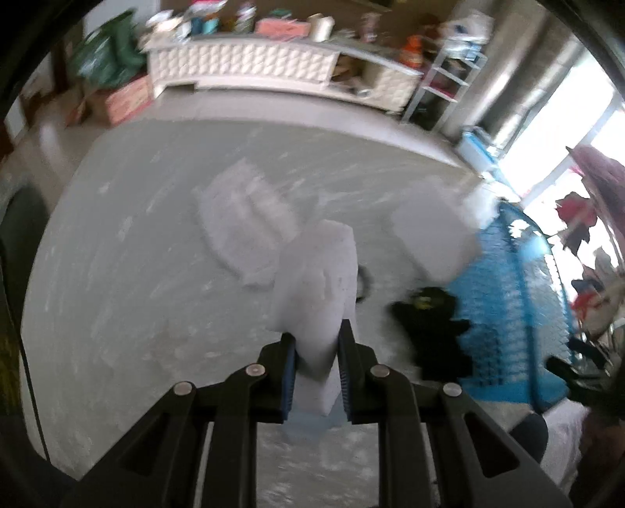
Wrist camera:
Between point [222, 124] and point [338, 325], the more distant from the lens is point [222, 124].
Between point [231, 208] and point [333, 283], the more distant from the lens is point [231, 208].
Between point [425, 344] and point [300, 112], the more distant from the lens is point [300, 112].
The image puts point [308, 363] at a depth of 0.11 metres.
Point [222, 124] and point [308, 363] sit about 0.42 metres from each other.
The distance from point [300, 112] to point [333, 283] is 1.39 metres.
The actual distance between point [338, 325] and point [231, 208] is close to 0.20 metres.
